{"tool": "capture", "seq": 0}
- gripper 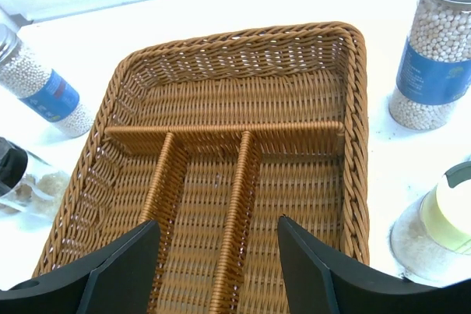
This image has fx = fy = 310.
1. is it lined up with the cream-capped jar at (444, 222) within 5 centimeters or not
no
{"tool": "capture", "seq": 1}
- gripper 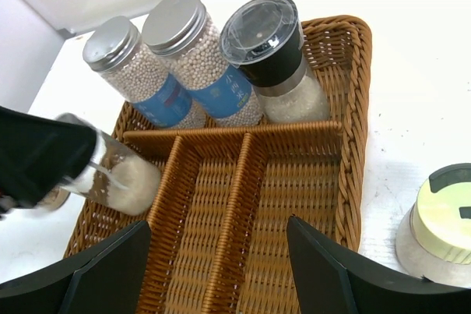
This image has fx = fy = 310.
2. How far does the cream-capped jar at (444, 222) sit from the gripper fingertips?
around 11.5 centimeters
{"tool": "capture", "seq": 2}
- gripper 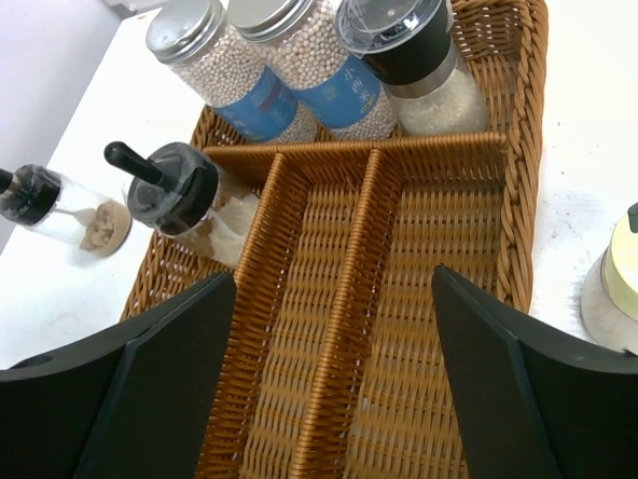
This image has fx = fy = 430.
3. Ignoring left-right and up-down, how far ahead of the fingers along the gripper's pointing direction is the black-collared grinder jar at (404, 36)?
around 12.7 centimeters
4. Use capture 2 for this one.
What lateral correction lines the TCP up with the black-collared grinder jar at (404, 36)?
3.5 centimeters to the right
